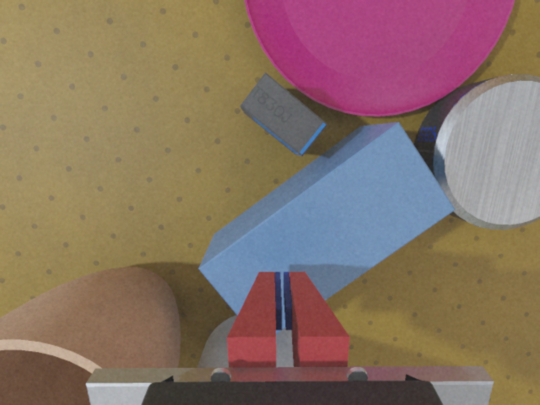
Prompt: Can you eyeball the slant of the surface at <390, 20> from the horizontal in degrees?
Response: 0 deg.

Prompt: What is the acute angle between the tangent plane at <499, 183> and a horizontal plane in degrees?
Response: 0 deg.

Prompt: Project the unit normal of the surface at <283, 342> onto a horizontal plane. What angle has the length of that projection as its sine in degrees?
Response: 87 deg.

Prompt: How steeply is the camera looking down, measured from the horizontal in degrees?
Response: 79 deg.

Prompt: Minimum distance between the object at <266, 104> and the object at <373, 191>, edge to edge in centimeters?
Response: 1.2 cm.

